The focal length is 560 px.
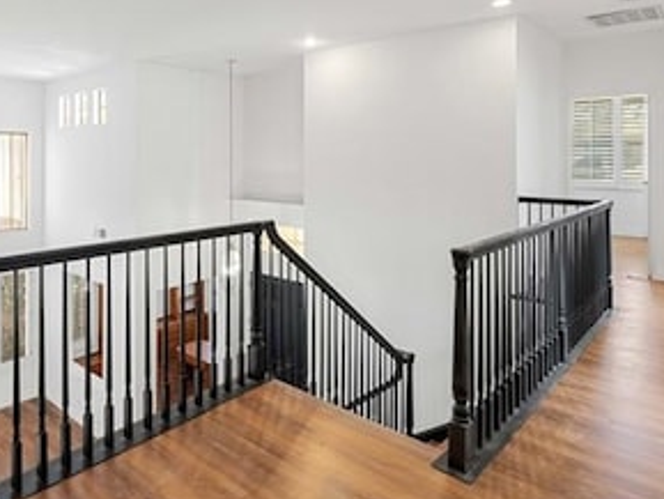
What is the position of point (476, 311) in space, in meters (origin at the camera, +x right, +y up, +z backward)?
(0.69, -0.27, -3.03)

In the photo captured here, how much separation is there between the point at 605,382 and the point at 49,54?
22.7ft

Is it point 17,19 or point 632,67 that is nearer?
point 17,19

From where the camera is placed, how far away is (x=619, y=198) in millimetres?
8872

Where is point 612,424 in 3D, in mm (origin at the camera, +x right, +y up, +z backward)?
(1483, -893, -3509)

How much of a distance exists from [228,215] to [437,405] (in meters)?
4.80

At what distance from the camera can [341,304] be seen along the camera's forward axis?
4.23 m

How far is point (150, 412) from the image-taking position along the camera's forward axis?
2951 millimetres

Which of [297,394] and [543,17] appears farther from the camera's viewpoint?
[543,17]

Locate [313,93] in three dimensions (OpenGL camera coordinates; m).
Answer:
(-0.28, 2.08, -7.12)

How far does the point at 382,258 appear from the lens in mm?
6793

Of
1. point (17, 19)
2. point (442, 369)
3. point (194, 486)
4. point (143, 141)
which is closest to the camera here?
point (194, 486)

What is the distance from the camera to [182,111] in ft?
27.5

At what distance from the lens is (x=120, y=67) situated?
764 centimetres

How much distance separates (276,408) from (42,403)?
128cm

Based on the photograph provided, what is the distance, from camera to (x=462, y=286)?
2.67m

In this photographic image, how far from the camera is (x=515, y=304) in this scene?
138 inches

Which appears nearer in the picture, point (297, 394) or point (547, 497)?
point (547, 497)

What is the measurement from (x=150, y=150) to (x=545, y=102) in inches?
207

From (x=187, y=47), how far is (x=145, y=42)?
22.0 inches

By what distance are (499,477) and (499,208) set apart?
344 centimetres

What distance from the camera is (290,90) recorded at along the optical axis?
905cm

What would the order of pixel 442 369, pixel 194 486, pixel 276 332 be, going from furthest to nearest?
pixel 442 369 → pixel 276 332 → pixel 194 486
